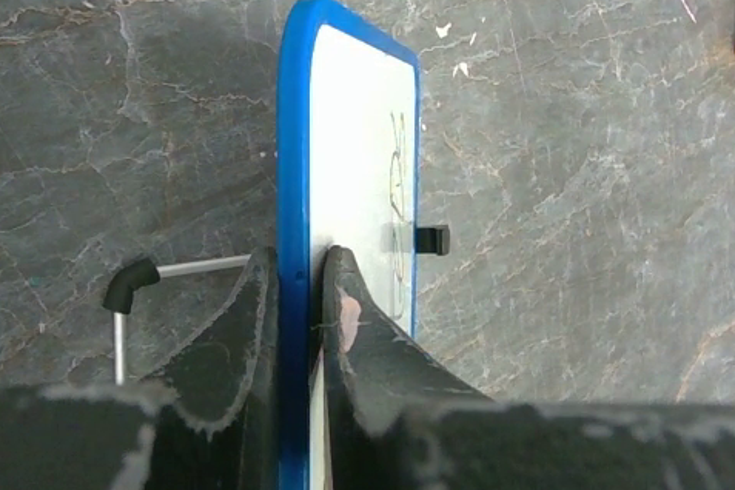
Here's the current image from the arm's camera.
1. lateral delta fingertips to the black clip at pixel <432, 241>
Answer in centimeters. A rough figure will do.
Right 6cm.
2. Estimate how much forward motion is left before the fingertips come level with the black clip at pixel <432, 241>. Answer in centimeters. A rough figure will do.
10cm.
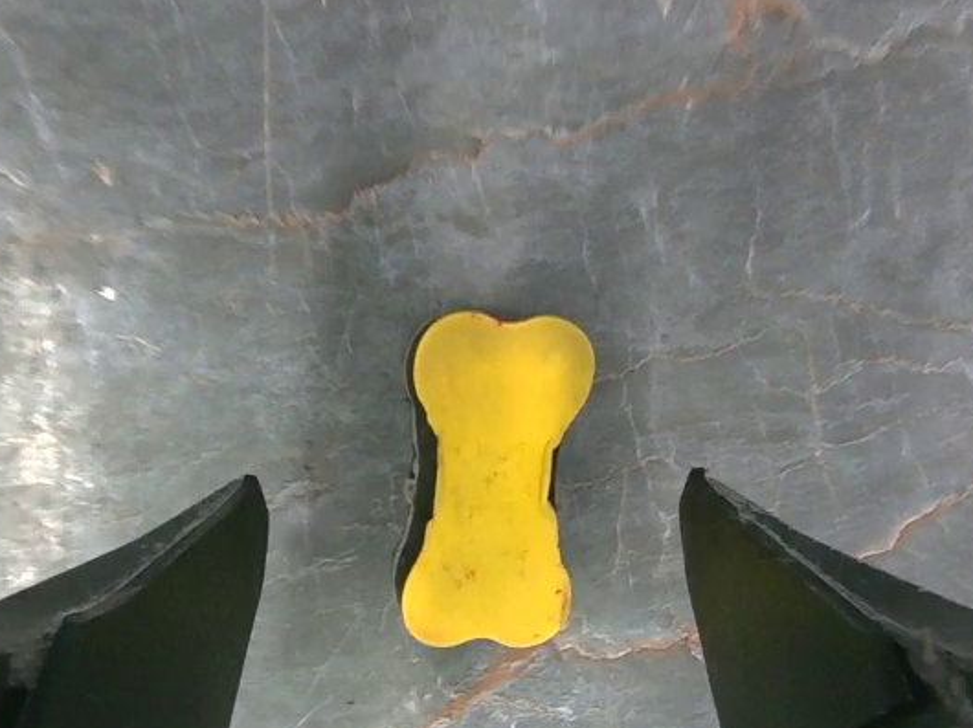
3. lateral delta fingertips to the soft glare at pixel <57, 332>
Answer in centimeters. A rough figure will do.
Left 9cm.
4. Estimate how much forward motion is left before the fingertips come level with the soft glare at pixel <57, 332>. Answer in centimeters. A rough figure will do.
3cm.
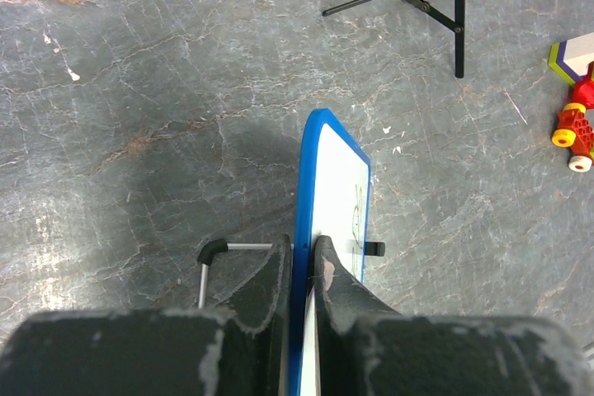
5. lateral delta fingertips to the thin metal leg at pixel <203, 285>
Answer in centimeters. A rough figure will do.
Left 8cm.
6. Estimate how much forward motion is left before the fingertips come level with the thin metal leg at pixel <203, 285>. Answer in centimeters. A rough figure will do.
4cm.
